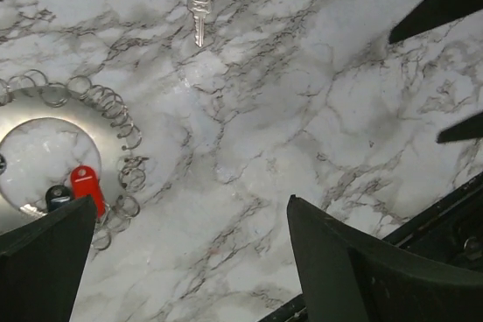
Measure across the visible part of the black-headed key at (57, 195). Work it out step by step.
Real span ≈ 2.1 cm
Opposite edges: (46, 202), (69, 189)
Span in pixels = √((69 − 46)² + (202 − 189)²) = 26 px
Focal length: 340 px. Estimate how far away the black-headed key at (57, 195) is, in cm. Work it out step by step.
Depth = focal length × real span / span in pixels = 340 × 2.1 / 26 = 27.5 cm
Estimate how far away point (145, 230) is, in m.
0.321
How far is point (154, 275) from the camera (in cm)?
32.4
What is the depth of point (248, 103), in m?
0.349
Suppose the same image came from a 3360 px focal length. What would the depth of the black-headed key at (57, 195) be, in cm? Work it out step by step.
Depth = focal length × real span / span in pixels = 3360 × 2.1 / 26 = 271.4 cm
